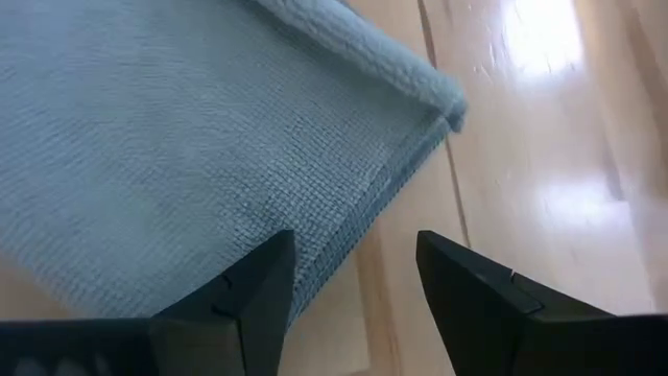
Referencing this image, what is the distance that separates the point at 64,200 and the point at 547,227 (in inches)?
6.57

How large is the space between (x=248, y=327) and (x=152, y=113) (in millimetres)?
75

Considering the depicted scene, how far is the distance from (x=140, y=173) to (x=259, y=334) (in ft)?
0.204

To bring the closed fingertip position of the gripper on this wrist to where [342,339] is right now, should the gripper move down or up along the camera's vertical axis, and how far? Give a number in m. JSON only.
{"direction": "down", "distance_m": 0.029}

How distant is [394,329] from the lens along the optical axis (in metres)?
0.111

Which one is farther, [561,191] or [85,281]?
[561,191]

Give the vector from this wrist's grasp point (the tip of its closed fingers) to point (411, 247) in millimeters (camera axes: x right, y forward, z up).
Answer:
(18, 11, -3)

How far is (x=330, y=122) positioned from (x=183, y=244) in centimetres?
5.9

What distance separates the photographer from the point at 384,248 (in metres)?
0.118

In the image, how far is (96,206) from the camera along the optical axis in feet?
0.314

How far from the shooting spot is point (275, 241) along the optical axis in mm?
95

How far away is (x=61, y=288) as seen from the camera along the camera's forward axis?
0.296 feet

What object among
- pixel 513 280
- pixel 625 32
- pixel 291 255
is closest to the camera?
pixel 513 280

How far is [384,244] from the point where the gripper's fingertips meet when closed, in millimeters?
12

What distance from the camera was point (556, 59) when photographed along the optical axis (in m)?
0.157

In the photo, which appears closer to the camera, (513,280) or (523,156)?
(513,280)

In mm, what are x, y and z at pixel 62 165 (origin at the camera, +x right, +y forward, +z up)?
(-77, 96, 6)

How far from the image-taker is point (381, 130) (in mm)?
116

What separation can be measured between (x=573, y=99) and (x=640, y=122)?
3.9 cm

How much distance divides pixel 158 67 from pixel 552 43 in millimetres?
170

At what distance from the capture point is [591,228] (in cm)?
14.0

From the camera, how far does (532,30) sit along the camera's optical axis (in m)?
0.157

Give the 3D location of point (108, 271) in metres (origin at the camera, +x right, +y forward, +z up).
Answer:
(-0.062, 0.093, -0.023)

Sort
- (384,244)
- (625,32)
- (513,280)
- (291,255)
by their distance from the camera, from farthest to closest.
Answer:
(625,32) → (384,244) → (291,255) → (513,280)

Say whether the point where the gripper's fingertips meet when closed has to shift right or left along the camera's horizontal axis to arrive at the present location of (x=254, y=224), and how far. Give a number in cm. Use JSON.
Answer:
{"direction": "left", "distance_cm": 3.4}

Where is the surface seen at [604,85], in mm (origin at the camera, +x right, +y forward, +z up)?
(130, 160, 49)

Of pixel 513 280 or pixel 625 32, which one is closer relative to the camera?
pixel 513 280
